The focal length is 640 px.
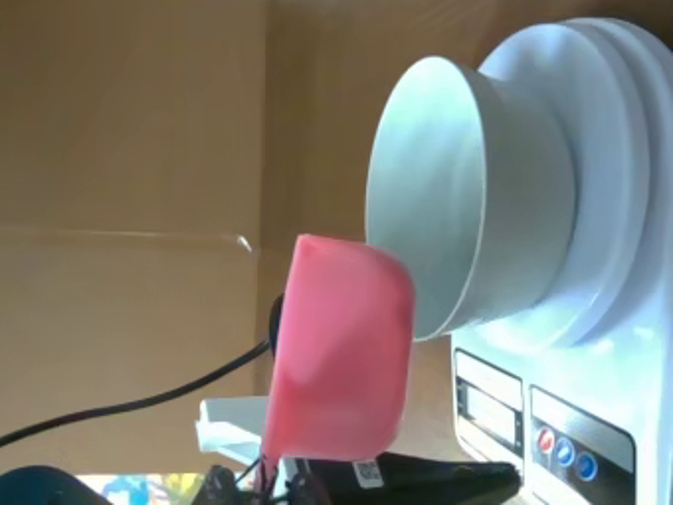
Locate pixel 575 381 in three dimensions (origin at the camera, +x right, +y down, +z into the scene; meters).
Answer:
(0.099, 0.054, 0.277)

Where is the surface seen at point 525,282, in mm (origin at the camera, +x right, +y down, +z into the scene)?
(71, 11, 252)

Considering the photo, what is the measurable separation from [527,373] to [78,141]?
0.88m

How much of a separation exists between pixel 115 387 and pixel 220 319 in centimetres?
20.7

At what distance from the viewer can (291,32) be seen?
892 millimetres

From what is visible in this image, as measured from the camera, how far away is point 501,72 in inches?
11.90

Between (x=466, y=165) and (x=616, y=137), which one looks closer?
(x=616, y=137)

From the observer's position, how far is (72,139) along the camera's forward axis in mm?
993

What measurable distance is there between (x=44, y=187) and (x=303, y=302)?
1.00m

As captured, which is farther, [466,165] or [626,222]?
[466,165]

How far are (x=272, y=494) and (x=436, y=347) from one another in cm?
37.4

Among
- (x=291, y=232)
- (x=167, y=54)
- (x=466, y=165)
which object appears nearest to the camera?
(x=466, y=165)

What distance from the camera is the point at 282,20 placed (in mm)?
966

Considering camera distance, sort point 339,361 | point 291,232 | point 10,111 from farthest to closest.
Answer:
point 10,111
point 291,232
point 339,361

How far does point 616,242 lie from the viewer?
0.24m

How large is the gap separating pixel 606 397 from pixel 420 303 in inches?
3.49

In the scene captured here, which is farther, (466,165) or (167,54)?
(167,54)

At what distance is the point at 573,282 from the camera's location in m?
0.26

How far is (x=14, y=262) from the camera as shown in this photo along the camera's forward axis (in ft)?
3.20

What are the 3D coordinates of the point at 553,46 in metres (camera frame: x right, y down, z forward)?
(0.086, -0.082, 0.269)

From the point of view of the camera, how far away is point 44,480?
0.692ft

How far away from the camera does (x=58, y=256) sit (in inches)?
39.15

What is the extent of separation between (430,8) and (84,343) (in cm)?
79.1
